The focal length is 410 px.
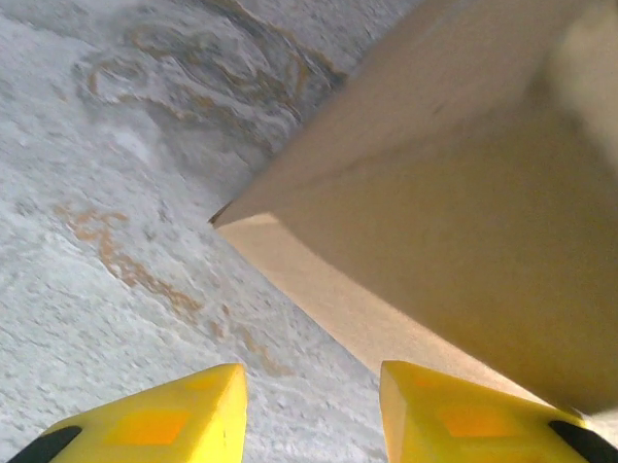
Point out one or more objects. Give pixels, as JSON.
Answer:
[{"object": "express box", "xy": [466, 190]}]

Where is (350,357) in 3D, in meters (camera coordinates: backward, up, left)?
(-0.203, -0.063, -0.021)

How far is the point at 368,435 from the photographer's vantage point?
0.674 feet

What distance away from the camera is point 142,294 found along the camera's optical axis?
0.172 meters

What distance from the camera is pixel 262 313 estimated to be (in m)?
0.188

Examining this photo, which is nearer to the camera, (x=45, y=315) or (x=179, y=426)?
(x=179, y=426)

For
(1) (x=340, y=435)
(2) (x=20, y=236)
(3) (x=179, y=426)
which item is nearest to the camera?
(3) (x=179, y=426)

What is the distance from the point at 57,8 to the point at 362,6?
0.139m

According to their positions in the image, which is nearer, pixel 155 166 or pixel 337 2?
pixel 155 166

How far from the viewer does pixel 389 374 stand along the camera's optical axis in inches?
3.25

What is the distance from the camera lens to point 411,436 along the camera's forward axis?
2.62 inches

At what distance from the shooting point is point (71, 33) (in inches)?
6.42

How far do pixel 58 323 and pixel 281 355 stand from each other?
0.315 feet

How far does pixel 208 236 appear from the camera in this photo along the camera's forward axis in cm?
18.1

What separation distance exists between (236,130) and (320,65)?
5.4 cm

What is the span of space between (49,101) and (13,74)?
0.61 inches

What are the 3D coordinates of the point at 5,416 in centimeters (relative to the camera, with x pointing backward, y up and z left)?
(-15.5, -7.2, 11.9)

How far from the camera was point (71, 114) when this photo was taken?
0.535 feet
